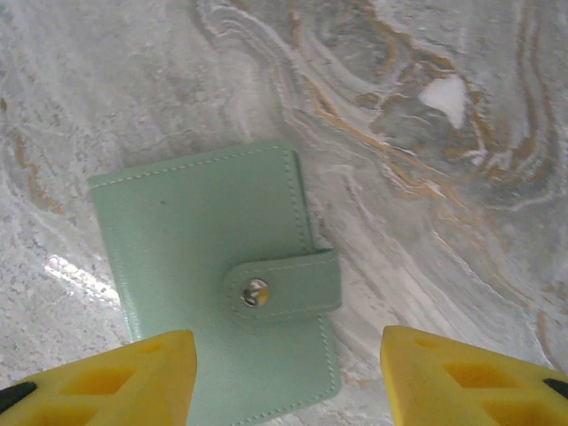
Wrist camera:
Q: pointing at the snapped-shut card holder seen at x=205, y=267: required horizontal and vertical move
In cm, please.
A: 3.0 cm to the left, then 0.1 cm up
Q: Project the fingertip-to-snapped-shut card holder seen at x=205, y=267 vector onto the approach axis: how long is it? In cm, please.
A: 3.6 cm
